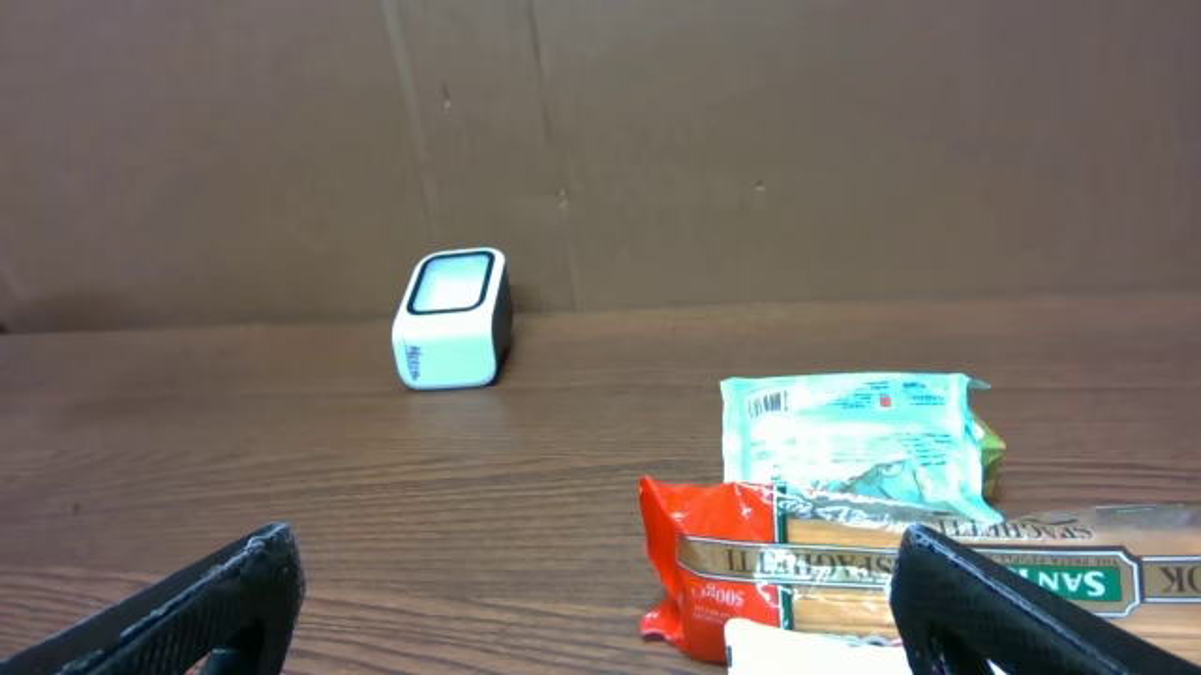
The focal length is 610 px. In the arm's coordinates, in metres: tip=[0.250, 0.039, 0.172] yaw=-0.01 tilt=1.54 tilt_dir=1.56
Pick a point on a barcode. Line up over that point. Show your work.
Barcode: pixel (774, 402)
Where the gripper would land: below the picture
Gap right in the picture ≈ 0.082 m
Gap up in the picture ≈ 0.207 m
Picture right, in the arm's axes = (cos(yaw), sin(yaw)) = (cos(-0.01), sin(-0.01)) = (1.000, -0.010)
Picture up, in the arm's axes = (-sin(yaw), cos(yaw)) = (0.010, 1.000)
Move = gap right * picture right + gap up * picture up = 0.082 * (1.000, -0.010) + 0.207 * (0.010, 1.000) = (0.084, 0.206) m
New position = tip + move = (0.250, 0.039) + (0.084, 0.206) = (0.334, 0.245) m
Length of the move = sqrt(0.084^2 + 0.206^2) = 0.222 m
Lined up before moving (within 0.02 m)? 0.222 >= 0.02, so no
